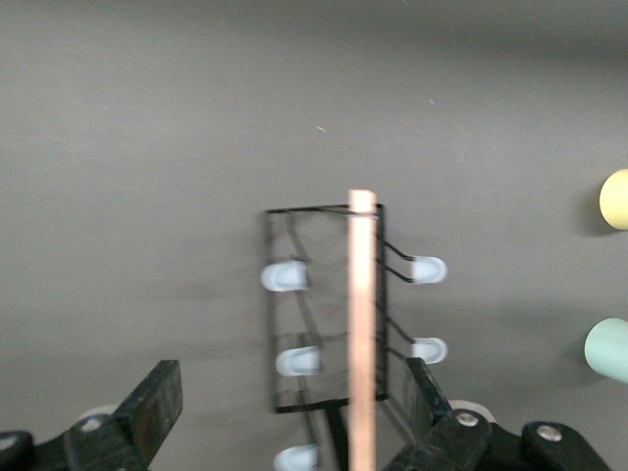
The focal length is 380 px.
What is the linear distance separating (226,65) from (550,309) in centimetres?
48.2

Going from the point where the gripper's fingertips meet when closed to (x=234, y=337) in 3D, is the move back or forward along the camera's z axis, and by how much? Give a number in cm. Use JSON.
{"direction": "forward", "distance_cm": 25.7}

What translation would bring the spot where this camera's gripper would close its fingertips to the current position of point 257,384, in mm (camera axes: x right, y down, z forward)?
(-57, 101, 264)

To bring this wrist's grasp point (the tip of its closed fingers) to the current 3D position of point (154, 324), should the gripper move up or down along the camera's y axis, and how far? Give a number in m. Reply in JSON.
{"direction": "down", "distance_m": 0.029}

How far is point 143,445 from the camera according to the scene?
119 mm

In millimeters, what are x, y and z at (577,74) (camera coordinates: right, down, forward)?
(315, -200, 456)

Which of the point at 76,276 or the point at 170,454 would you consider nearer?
the point at 76,276

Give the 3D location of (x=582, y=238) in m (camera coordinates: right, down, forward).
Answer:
(0.334, -0.001, 0.474)

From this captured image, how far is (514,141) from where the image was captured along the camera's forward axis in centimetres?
45.1

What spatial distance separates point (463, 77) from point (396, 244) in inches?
8.21

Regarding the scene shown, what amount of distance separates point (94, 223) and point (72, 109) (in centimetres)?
11.7

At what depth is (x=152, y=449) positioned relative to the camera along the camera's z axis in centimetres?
12.5

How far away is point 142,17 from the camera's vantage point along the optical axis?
38.4cm

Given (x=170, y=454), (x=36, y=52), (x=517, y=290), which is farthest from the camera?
(x=517, y=290)

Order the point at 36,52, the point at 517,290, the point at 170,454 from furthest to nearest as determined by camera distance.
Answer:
the point at 517,290, the point at 170,454, the point at 36,52

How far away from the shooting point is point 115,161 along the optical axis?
0.391 metres

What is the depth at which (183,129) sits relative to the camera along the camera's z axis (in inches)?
15.67

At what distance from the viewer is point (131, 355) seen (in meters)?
0.407

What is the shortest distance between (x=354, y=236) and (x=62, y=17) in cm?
37.1

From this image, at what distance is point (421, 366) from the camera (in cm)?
13.8

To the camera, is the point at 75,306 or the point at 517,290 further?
the point at 517,290

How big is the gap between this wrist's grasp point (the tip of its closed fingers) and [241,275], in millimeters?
264

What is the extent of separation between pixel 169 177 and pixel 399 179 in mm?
253

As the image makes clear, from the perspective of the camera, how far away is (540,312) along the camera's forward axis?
47.3 cm

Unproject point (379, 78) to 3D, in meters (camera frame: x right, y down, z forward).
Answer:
(0.069, -0.179, 0.423)

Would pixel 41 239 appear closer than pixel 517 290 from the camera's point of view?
Yes

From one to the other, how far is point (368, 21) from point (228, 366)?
413 millimetres
